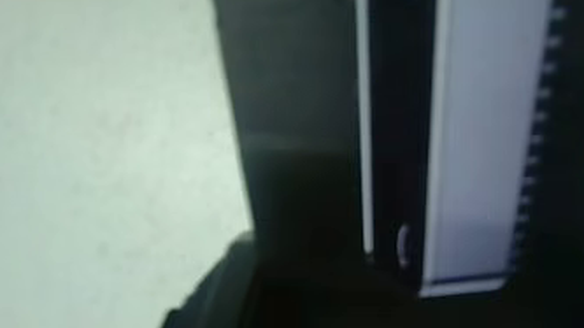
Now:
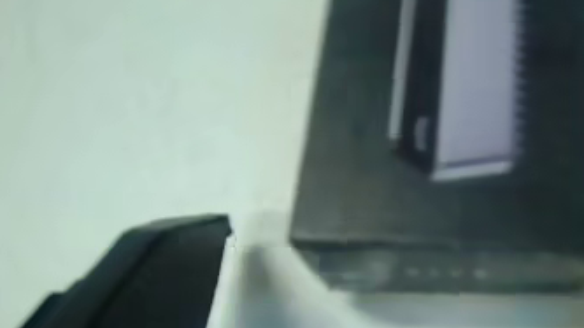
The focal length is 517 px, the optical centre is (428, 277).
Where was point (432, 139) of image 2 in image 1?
moved
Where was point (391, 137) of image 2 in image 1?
moved
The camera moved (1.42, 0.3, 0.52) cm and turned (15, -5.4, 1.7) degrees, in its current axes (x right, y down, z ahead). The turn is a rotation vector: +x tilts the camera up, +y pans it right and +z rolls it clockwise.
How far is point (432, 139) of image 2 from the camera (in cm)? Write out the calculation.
Match in image 1: it moved, so can't triangulate
Depth ≈ 11.4 cm
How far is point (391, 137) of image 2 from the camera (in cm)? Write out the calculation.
Match in image 1: it moved, so can't triangulate
Depth ≈ 11.5 cm
